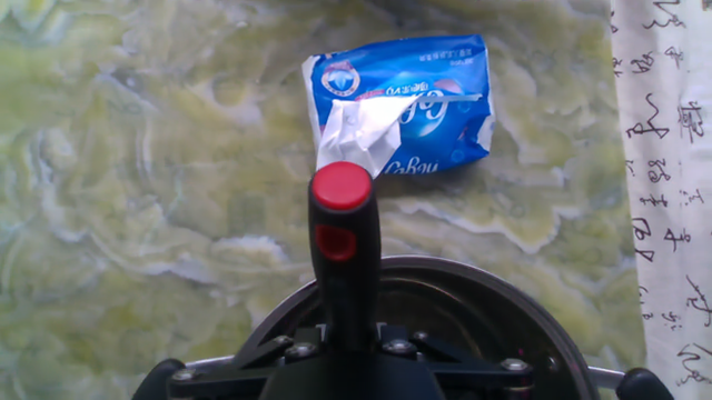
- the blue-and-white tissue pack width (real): 14.0 centimetres
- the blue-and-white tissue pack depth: 38.2 centimetres
